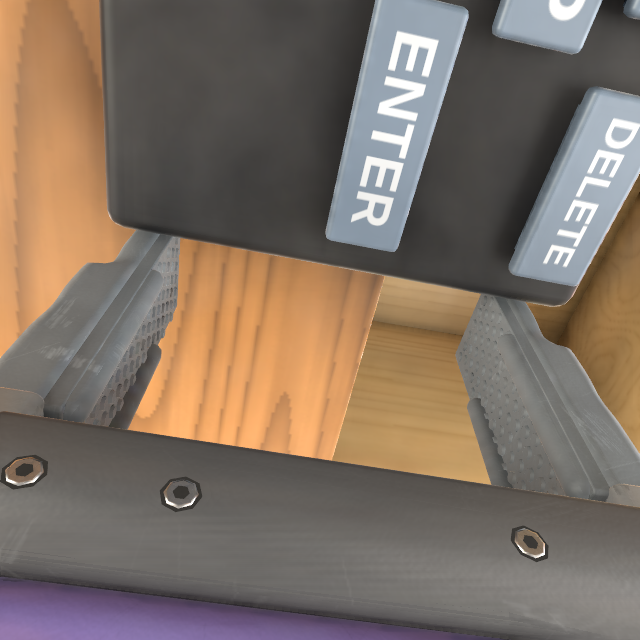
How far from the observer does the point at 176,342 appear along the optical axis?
0.192 metres

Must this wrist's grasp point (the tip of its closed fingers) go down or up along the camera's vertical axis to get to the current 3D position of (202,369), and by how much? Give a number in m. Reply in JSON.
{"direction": "down", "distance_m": 0.027}

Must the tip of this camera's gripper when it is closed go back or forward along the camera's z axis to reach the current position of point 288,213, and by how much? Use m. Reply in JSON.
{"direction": "back", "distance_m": 0.027}

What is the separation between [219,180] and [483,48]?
6.5cm

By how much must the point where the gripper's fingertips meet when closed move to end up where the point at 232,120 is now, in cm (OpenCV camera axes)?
(-2.2, -3.7, -3.9)

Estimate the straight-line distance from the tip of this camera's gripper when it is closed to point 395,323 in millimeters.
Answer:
311

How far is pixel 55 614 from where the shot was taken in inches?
1.81

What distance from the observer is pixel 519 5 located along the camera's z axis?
0.094 meters

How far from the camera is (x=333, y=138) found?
11.6 centimetres

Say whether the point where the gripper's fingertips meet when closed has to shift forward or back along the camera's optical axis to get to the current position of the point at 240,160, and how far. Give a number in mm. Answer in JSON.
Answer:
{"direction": "back", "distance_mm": 34}

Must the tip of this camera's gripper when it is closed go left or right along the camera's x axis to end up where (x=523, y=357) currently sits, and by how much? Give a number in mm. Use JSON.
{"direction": "right", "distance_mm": 45}

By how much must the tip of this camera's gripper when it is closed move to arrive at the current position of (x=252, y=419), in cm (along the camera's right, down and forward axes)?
(-3.1, 5.0, 6.0)

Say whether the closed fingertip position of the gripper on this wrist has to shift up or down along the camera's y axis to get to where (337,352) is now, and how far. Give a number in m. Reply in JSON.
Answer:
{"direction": "down", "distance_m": 0.020}

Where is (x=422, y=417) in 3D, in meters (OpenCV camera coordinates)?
(0.073, 0.069, 0.360)

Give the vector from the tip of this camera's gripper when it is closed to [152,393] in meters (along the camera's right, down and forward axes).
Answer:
(-0.071, 0.038, 0.053)

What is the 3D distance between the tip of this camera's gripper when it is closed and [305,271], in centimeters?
2.4

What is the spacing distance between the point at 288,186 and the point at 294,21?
1.36 inches

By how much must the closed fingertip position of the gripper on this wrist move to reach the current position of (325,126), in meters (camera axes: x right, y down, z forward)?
(-0.001, -0.036, -0.039)

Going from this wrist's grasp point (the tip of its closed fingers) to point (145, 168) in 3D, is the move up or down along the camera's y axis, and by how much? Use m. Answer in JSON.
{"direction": "up", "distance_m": 0.028}

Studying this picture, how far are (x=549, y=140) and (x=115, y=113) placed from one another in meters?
0.099
